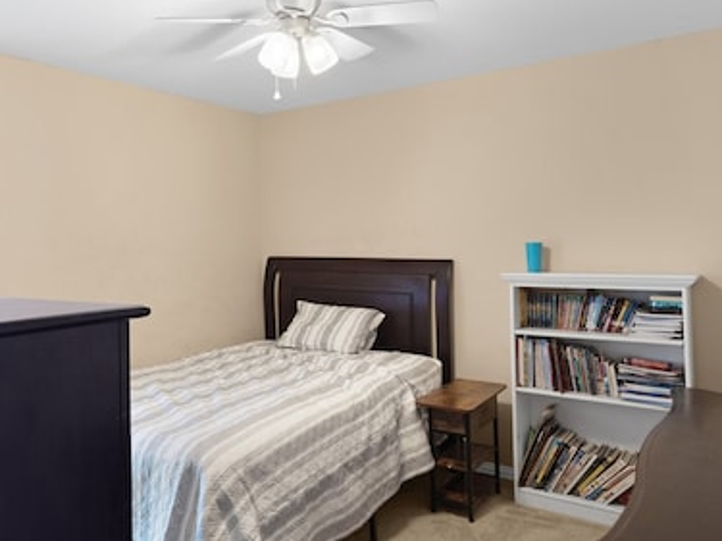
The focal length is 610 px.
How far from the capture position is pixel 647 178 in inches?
131

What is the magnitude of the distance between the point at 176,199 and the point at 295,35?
1.86 m

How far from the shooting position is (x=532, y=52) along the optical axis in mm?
3347

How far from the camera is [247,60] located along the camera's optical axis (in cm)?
325

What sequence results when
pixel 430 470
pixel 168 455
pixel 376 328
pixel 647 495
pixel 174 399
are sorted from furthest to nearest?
1. pixel 376 328
2. pixel 430 470
3. pixel 174 399
4. pixel 168 455
5. pixel 647 495

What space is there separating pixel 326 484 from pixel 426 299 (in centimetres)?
164

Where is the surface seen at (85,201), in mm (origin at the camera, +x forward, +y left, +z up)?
(3327, 1578, 395)

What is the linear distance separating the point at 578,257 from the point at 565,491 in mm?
1206

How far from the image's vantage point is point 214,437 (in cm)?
222

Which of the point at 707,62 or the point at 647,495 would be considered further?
the point at 707,62

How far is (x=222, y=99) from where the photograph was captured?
4.05 m

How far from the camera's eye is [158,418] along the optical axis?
2415 mm

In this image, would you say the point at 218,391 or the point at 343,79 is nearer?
the point at 218,391

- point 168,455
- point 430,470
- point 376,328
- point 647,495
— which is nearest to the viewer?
point 647,495

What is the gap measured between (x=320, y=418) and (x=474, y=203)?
1.76 meters

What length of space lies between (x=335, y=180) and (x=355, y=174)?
0.16 metres

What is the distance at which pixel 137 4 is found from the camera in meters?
2.39

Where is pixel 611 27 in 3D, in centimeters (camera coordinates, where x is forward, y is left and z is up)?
(304, -116, 115)

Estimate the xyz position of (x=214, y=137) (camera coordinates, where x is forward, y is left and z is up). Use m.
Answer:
(4.21, 1.04, 0.94)

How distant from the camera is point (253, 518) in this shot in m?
2.10

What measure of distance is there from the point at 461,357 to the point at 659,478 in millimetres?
2346

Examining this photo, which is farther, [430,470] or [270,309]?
[270,309]

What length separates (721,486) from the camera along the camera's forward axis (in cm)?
147
